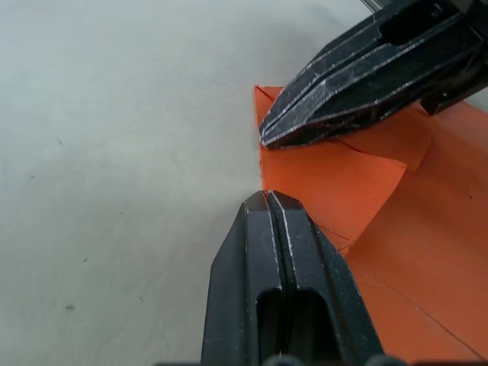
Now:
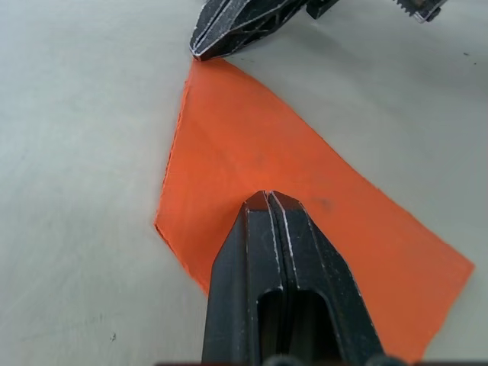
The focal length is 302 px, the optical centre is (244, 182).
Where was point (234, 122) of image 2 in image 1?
[329, 193]
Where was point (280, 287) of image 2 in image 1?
on the gripper
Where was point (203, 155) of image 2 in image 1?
hidden
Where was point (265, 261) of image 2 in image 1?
on the gripper
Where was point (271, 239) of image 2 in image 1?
on the gripper
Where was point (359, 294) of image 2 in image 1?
on the gripper
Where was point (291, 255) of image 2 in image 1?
on the gripper
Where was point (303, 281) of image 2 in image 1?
on the gripper
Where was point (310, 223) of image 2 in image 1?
on the gripper
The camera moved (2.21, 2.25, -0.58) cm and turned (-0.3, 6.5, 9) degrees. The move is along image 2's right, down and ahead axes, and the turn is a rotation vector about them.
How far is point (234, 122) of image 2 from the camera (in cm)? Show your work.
Match in image 1: (329, 193)
Lens distortion: small
Without the rotation = (329, 193) rotated by (0.3, -6.5, -9) degrees = (294, 181)
Shift in x = 294 - 234 = 60 px
Pixels from centre = 294 - 244 = 50 px
Depth = (focal length × move right - pixels from centre × move ahead) / shift = (302 × 2.21 - 50 × (-0.58)) / 60 = (667.42 - (-29)) / 60 = 696.42 / 60 = 11.6 cm
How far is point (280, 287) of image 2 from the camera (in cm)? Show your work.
Match in image 1: it moves with the camera, so can't triangulate
Depth ≈ 5.8 cm
